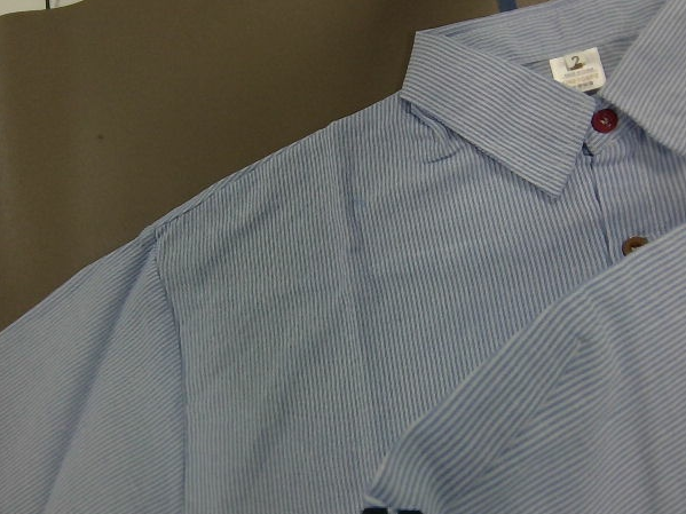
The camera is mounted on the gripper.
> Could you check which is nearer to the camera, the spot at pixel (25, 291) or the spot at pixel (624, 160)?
The spot at pixel (624, 160), by the look of it.
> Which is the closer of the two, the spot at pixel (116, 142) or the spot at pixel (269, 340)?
It's the spot at pixel (269, 340).
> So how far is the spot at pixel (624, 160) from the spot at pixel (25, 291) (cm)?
Roughly 37.6cm.
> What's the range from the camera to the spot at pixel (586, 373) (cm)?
About 21.9cm from the camera.
